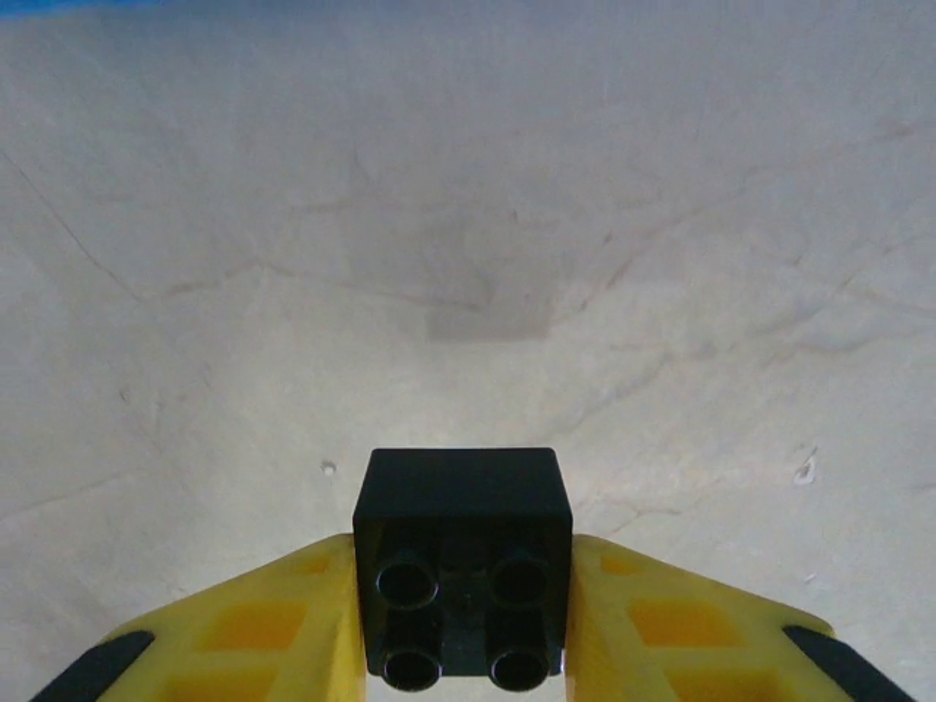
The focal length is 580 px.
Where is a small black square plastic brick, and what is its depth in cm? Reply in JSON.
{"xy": [462, 530], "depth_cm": 8.1}
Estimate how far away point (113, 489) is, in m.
0.167
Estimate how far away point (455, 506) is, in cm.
8.3
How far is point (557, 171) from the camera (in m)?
0.145
